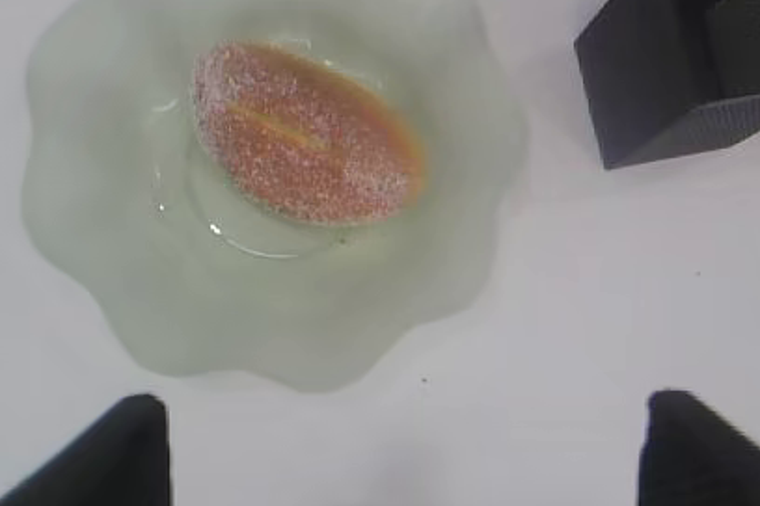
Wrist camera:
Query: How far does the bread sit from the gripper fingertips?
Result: 27.9 cm
